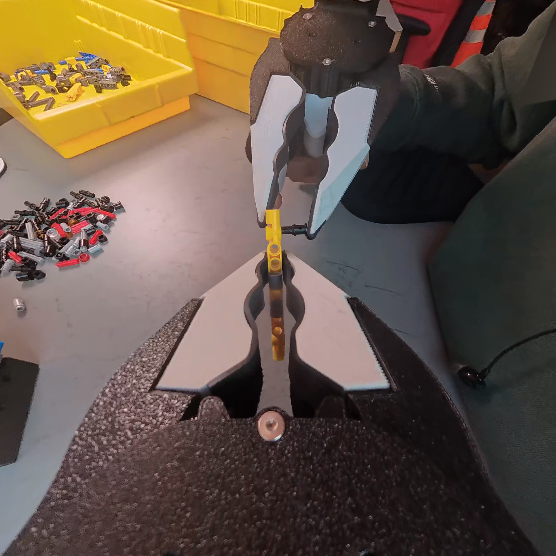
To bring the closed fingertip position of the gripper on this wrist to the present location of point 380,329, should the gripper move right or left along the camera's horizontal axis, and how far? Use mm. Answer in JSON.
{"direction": "right", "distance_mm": 36}

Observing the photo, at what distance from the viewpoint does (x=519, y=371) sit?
0.459ft

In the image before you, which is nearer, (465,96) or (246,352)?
(246,352)

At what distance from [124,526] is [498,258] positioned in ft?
0.762

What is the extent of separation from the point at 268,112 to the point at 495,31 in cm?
412.8

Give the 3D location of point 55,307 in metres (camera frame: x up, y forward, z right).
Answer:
(-0.023, 0.186, -0.178)

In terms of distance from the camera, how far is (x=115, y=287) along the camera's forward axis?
19.9 centimetres

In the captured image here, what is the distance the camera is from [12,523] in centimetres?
12.3

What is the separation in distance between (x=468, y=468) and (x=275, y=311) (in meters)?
0.089

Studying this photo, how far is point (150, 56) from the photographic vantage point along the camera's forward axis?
0.342 metres

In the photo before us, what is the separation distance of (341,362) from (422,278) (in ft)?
0.645

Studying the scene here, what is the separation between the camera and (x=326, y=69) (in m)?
0.151

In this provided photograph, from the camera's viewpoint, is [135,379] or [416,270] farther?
[416,270]

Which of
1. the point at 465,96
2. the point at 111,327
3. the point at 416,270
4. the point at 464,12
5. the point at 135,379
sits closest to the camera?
the point at 135,379

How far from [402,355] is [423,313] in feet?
0.523

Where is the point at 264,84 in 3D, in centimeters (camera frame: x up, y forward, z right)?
(12.6, 15.2, -0.9)

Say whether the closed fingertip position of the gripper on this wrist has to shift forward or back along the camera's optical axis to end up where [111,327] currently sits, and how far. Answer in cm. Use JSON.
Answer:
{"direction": "forward", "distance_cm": 2.8}

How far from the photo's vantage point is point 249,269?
0.114 m

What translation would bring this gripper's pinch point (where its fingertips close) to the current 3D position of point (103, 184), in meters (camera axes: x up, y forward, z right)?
(0.091, 0.111, -0.197)

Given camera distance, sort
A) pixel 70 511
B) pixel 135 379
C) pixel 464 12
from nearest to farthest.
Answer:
pixel 70 511, pixel 135 379, pixel 464 12

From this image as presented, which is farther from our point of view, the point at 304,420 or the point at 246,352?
the point at 246,352

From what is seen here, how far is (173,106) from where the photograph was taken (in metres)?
0.337

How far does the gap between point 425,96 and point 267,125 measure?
0.211 metres

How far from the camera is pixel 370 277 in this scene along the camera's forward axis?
0.222 metres

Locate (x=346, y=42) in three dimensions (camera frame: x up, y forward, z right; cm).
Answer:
(15.2, 15.1, 4.4)

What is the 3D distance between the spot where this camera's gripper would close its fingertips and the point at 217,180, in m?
0.180

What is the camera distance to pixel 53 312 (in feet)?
0.602
